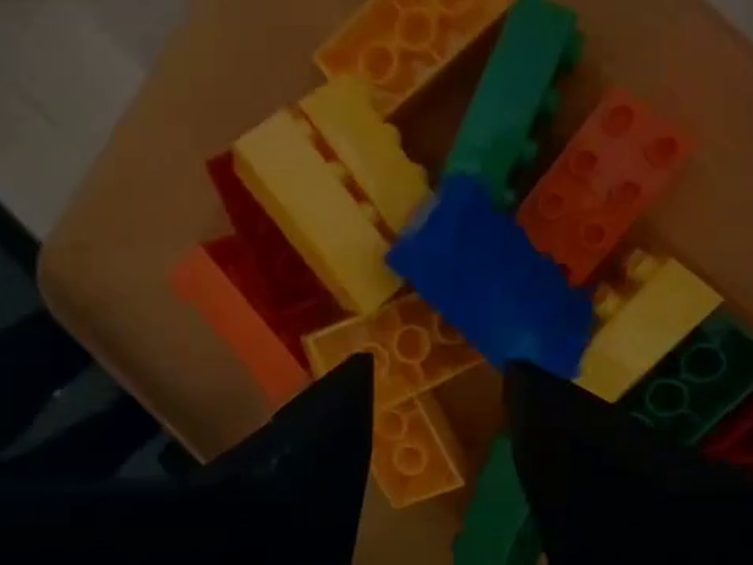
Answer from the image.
- depth at the green brick near (538, 47): 0.15 m
- depth at the yellow brick near (294, 185): 0.16 m
- depth at the orange block near (604, 181): 0.16 m
